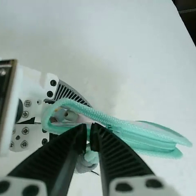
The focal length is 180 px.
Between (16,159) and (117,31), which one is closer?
(16,159)

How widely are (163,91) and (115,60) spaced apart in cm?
11.7

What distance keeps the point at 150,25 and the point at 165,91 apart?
0.141 meters

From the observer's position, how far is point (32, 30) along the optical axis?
0.320 m

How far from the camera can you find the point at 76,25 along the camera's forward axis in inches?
13.58

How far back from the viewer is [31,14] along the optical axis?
324 mm

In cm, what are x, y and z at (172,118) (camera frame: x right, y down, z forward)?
(14.7, 4.1, 36.8)

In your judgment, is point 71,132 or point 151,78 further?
point 151,78

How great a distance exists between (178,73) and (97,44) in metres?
0.180

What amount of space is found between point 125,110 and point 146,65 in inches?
4.08

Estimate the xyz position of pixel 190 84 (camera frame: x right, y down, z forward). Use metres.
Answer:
(0.194, -0.029, 0.392)

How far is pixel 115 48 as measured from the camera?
14.14 inches

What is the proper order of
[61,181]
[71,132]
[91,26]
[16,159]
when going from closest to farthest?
[61,181] < [71,132] < [16,159] < [91,26]

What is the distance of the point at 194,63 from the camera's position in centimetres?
40.2

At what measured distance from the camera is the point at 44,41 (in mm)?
323

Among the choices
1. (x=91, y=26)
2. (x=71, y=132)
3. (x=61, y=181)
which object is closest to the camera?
(x=61, y=181)

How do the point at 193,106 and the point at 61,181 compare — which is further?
the point at 193,106

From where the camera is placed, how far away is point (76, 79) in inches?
12.93

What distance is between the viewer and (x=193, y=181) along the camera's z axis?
35.9 cm

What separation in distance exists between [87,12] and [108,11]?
0.042 metres

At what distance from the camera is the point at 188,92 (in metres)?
0.388

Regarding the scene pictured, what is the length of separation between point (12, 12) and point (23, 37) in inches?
1.91

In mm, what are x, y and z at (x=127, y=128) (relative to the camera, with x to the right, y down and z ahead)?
(23, 24, 143)
